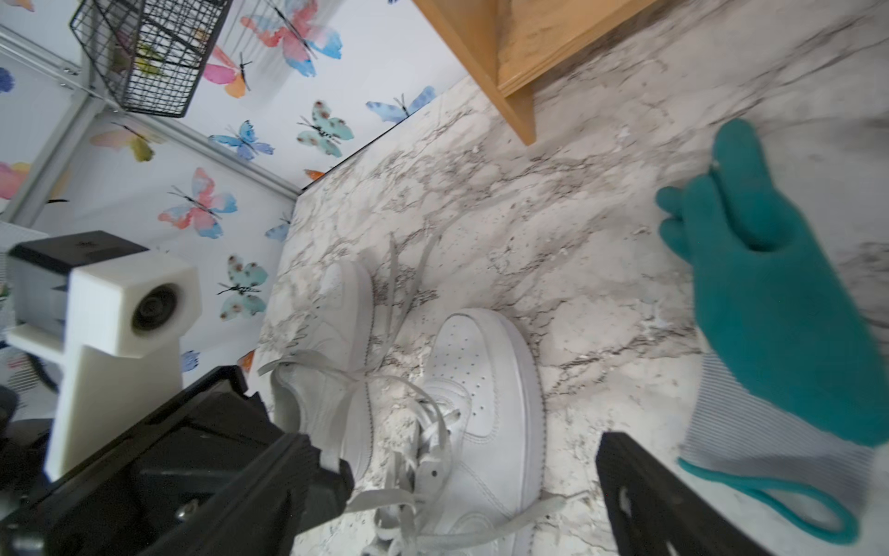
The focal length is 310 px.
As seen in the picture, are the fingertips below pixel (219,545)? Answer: no
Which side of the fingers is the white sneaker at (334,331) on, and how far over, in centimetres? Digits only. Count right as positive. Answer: -14.2
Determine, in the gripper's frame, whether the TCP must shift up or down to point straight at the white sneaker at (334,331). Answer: down
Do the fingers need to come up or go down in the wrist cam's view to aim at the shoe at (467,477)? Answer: down
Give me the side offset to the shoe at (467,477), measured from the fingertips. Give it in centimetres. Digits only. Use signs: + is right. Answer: 1.3
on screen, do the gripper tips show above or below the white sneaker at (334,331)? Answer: below
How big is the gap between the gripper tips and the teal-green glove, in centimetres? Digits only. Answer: 18.8
